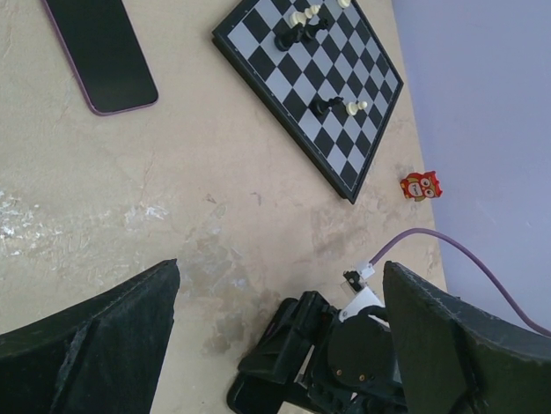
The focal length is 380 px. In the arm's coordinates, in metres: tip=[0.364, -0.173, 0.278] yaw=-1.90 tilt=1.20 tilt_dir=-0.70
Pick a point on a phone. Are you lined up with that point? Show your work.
Phone: at (88, 12)
Going straight down, the gripper lands at: (84, 277)
Gap right in the image ≈ -0.029 m
Gap up in the image ≈ 0.244 m
Image right, in the arm's axes = (cos(yaw), sin(yaw)) = (cos(-1.90), sin(-1.90)) = (-0.323, -0.946)
Image up, in the arm's axes = (-sin(yaw), cos(yaw)) = (0.946, -0.323)
Move = gap right × image right + gap up × image up = -0.029 × (-0.323, -0.946) + 0.244 × (0.946, -0.323) = (0.240, -0.051) m
Target = tip + move = (0.364, -0.173) + (0.240, -0.051) = (0.604, -0.224) m
Distance to move = √(0.240² + (-0.051)²) = 0.245 m
Lined up (within 0.02 m)? 0.245 ≥ 0.02, so no
